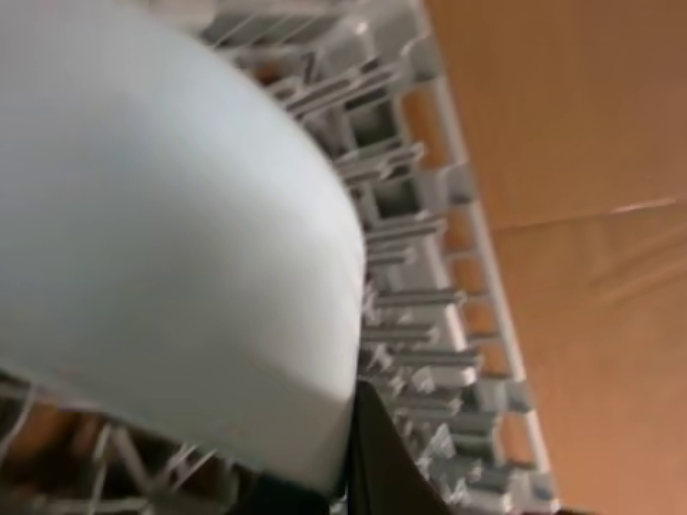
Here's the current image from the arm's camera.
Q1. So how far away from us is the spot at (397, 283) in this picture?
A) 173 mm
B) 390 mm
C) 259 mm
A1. B

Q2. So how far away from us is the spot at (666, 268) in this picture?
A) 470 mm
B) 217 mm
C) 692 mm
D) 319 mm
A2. A

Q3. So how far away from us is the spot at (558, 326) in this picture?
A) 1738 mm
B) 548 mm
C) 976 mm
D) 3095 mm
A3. B

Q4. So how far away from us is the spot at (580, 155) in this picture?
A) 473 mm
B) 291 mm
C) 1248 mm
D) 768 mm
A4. A

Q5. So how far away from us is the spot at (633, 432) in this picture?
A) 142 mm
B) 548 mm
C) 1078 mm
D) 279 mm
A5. B

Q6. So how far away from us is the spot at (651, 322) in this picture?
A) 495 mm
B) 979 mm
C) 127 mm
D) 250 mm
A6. A

